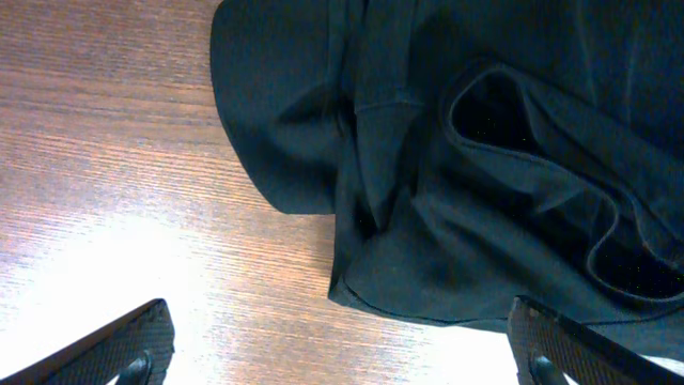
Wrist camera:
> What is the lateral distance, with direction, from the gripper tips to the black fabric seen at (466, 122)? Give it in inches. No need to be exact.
right: 2 inches
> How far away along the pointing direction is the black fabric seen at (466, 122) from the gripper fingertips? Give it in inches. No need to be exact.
~3 inches
